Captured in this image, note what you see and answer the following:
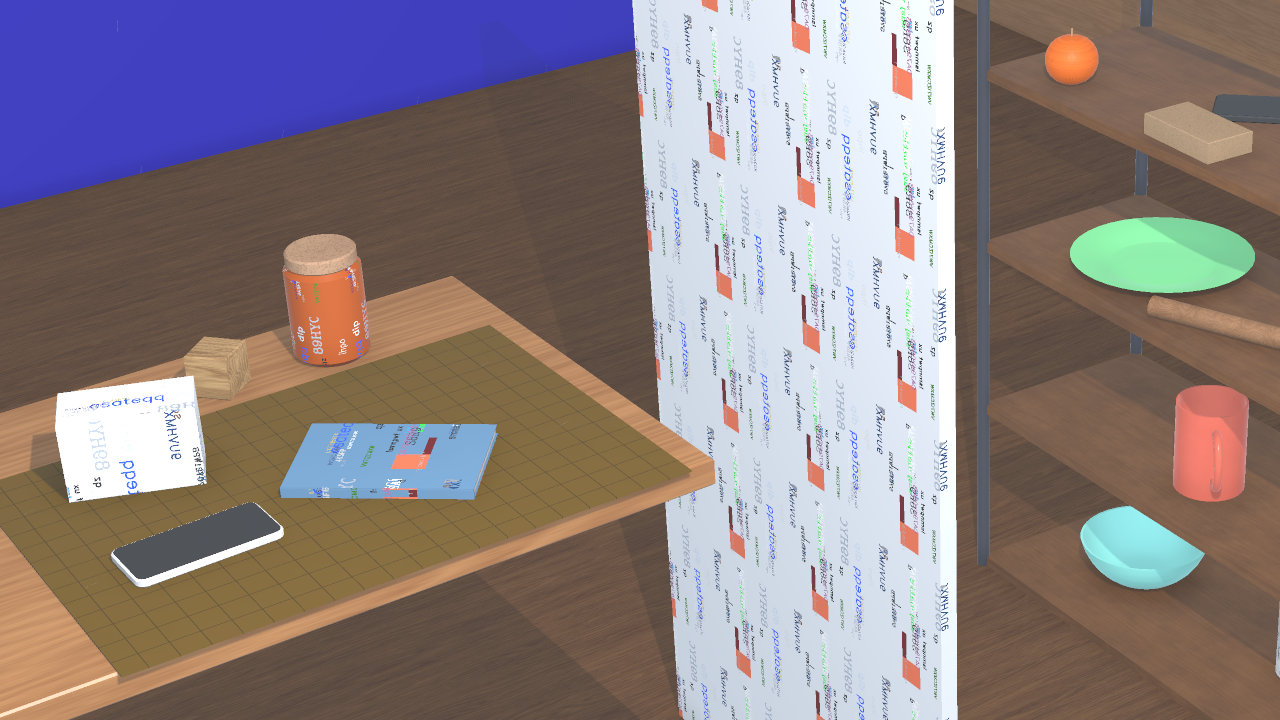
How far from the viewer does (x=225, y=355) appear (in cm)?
245.1

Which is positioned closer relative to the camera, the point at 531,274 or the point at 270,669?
the point at 270,669

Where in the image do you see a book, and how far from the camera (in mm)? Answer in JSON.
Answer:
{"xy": [390, 461], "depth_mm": 2307}

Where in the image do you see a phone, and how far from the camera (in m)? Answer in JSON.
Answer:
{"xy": [196, 544], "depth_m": 2.198}

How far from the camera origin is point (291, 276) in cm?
247.9

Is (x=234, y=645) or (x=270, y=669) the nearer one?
(x=234, y=645)

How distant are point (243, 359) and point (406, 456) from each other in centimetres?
25.9

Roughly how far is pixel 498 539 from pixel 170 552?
0.941ft

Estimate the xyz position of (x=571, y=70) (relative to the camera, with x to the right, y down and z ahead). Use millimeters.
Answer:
(-143, -605, 5229)

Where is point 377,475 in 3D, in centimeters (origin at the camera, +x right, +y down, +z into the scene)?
(-24.0, 10.5, 228.4)

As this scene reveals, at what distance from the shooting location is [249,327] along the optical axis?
13.809ft

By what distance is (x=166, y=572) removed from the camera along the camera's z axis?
2.159 meters

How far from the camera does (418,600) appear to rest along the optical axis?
340.4 centimetres

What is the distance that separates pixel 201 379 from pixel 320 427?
161 mm

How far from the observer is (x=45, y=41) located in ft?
15.317

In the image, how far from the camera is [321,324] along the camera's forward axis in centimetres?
248.8

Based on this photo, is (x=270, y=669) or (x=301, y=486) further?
(x=270, y=669)

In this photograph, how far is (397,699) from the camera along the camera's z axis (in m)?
3.194

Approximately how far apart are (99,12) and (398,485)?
8.771ft
